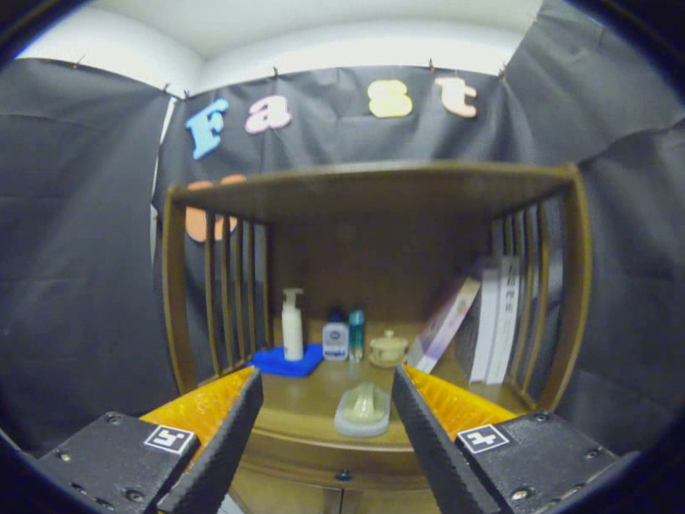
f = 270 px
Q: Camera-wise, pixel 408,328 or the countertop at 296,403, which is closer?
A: The countertop at 296,403.
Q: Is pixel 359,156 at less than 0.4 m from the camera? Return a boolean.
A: False
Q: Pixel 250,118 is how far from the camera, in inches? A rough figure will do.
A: ~41 in.
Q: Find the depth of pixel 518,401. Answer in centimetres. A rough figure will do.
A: ~31 cm.
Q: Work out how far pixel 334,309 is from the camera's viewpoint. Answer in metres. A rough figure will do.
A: ~0.60 m.
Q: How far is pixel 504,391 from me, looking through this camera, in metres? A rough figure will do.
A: ~0.35 m.
